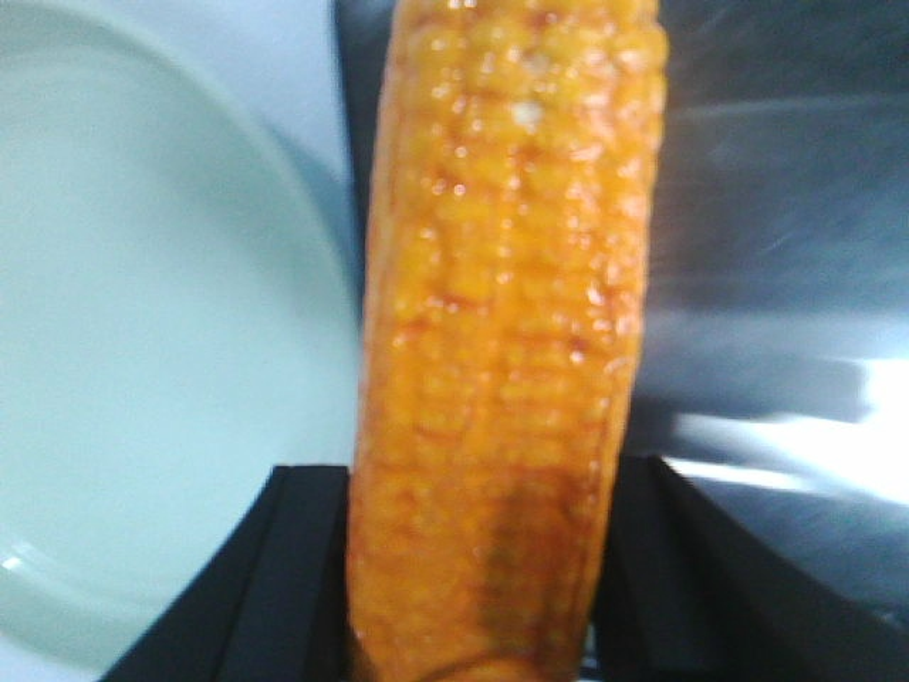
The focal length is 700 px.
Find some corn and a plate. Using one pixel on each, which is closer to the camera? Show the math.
Corn: at (521, 117), depth ≈ 8.0 cm
Plate: at (181, 337), depth ≈ 20.5 cm
Comparison: 8.0 < 20.5
Closer to the camera: corn
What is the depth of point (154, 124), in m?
0.188
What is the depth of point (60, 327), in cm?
21.7
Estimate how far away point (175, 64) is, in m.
0.177
